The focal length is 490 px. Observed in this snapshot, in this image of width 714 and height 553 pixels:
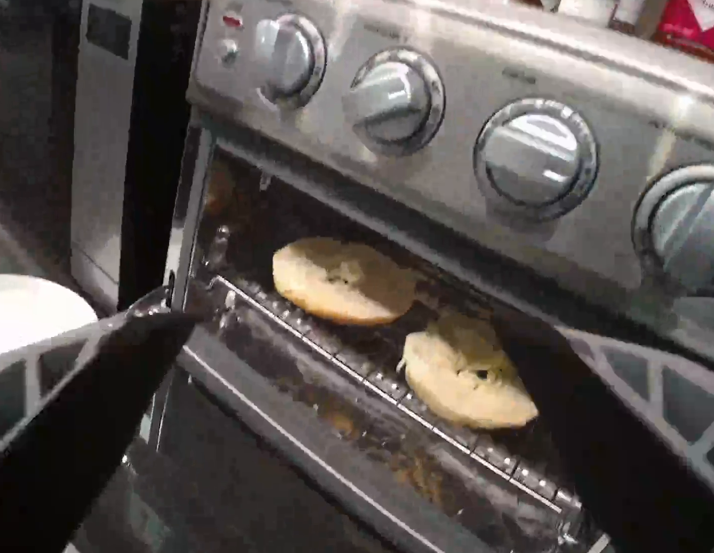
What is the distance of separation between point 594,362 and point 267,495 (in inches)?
13.46

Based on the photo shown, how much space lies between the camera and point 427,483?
34.4cm

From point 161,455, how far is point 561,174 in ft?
1.095

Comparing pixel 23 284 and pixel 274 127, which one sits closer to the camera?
pixel 274 127

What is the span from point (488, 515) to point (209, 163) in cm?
30.9

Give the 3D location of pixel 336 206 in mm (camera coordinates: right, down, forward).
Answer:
(-12, -40, 287)

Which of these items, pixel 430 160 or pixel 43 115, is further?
pixel 43 115

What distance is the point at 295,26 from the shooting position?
0.777 ft

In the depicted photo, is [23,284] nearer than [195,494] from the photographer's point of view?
No

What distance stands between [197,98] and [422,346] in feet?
0.727

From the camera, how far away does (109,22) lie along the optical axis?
1.049 ft

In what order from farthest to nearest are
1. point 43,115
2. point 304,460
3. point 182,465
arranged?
point 43,115 → point 182,465 → point 304,460

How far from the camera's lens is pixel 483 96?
203 mm

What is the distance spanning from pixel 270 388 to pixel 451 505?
14.6cm

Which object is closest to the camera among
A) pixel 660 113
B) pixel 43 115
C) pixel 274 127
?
pixel 660 113

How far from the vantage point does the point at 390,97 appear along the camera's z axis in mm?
214

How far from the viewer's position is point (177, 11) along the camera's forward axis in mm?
313

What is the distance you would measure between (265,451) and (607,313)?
10.96 inches

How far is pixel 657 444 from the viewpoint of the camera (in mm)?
69

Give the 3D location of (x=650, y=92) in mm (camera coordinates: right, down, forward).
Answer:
(113, -67, 171)

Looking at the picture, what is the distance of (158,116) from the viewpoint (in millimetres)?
349

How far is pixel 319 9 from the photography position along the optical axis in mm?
233

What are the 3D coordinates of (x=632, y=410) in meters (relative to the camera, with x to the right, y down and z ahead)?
(0.041, 0.021, 0.073)
